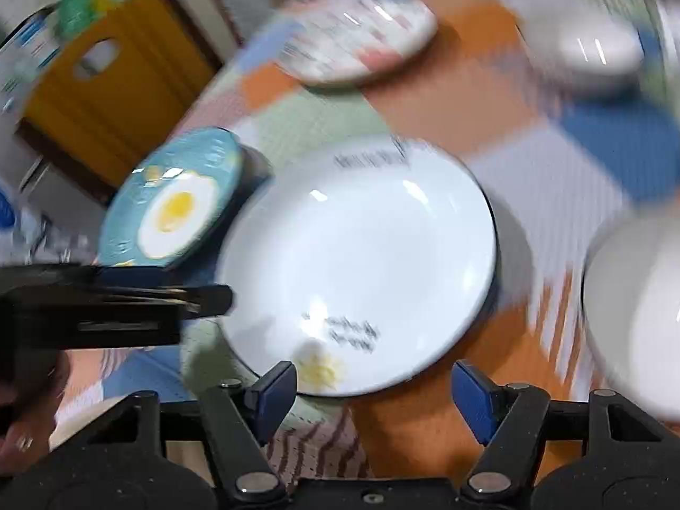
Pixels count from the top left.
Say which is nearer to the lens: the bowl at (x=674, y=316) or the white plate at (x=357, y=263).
It's the bowl.
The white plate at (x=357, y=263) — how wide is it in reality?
My estimate is 0.199 meters.
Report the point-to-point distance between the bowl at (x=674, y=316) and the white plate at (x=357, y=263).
approx 0.221 meters
